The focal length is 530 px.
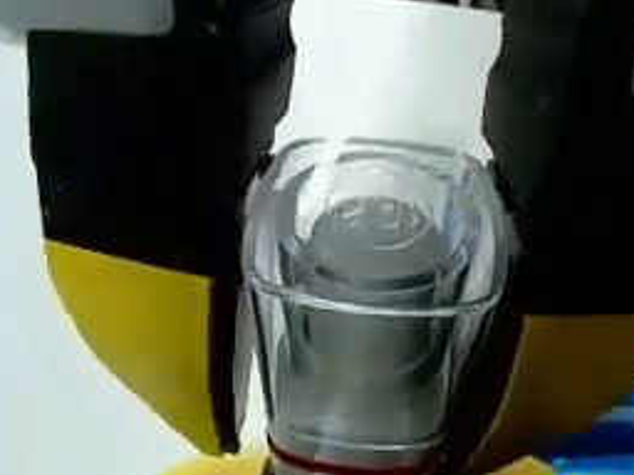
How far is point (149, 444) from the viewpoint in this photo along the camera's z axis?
0.569 ft

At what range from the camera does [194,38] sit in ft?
0.132

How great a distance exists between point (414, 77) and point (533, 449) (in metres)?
0.352

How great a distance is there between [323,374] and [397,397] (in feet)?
0.033

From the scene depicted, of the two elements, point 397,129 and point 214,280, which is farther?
point 397,129

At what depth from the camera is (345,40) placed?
43.4cm

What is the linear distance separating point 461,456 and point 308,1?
52.3 centimetres

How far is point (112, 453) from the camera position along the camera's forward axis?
169 mm

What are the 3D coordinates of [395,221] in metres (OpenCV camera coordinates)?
(0.010, -0.002, 0.065)

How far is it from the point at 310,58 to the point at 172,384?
377mm

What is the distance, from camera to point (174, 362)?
60 millimetres

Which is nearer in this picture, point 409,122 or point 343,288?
point 343,288

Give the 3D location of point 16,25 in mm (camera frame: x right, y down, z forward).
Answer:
(-28, -19, 41)

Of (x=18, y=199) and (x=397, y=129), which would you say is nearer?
(x=18, y=199)

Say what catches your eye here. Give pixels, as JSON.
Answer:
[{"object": "clear plastic cap", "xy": [372, 298]}]

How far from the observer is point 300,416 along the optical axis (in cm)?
7.1

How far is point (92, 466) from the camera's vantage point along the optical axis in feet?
0.541

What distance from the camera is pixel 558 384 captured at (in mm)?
57
